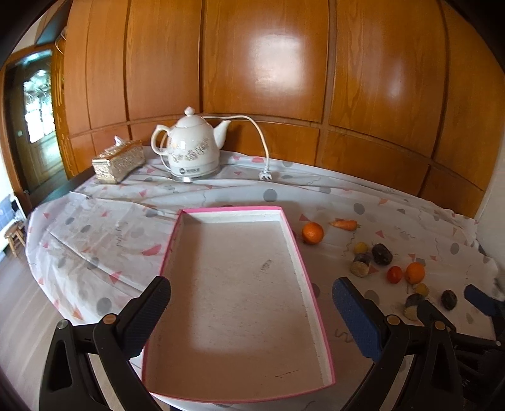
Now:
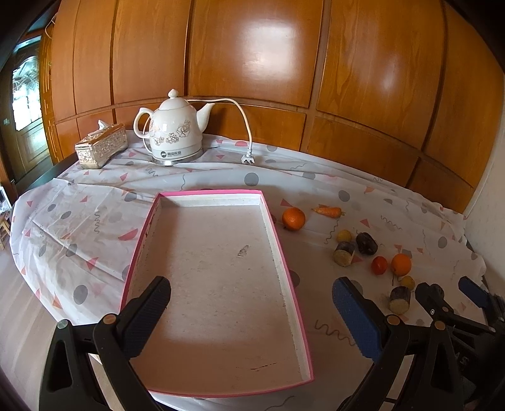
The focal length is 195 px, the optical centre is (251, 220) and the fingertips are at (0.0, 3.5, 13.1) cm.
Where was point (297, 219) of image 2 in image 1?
[316, 233]
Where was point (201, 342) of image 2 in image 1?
[227, 352]
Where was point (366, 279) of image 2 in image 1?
[382, 288]
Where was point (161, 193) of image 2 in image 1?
[184, 210]
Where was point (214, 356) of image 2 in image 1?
[239, 364]
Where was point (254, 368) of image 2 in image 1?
[278, 375]
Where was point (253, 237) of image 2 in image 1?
[275, 252]
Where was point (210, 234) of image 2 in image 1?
[233, 250]
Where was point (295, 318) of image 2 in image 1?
[317, 328]
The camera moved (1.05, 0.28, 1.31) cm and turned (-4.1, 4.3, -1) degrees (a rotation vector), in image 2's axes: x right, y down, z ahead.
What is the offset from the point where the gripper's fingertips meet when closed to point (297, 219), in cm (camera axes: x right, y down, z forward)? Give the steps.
Same point in image 1: (316, 233)
Lens distortion: small
With the camera's turn undone = (316, 233) rotated by (4.1, -4.3, 1) degrees = (300, 220)
Parallax in x = 300 − 297 = 3 px, too small to triangulate
Estimated depth ≈ 30.0 cm
Right of the camera ≈ 7.4 cm
Down from the camera ≈ -0.2 cm
Offset = (right, down, depth) − fingertips = (7.4, -0.2, 30.0) − (0.0, 3.5, 13.1) = (7.4, -3.7, 16.9) cm
Would closing now pinch that exact spot? no
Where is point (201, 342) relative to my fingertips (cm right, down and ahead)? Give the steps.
Same point in image 1: (227, 352)
Lens distortion: too large to triangulate
Estimated depth ≈ 16.8 cm
Right of the camera ≈ -5.1 cm
Down from the camera ≈ 12.7 cm
Offset = (right, down, depth) − fingertips = (-5.1, 12.7, 16.8) − (0.0, 3.5, 13.1) = (-5.1, 9.2, 3.7) cm
Would closing now pinch that exact spot? no
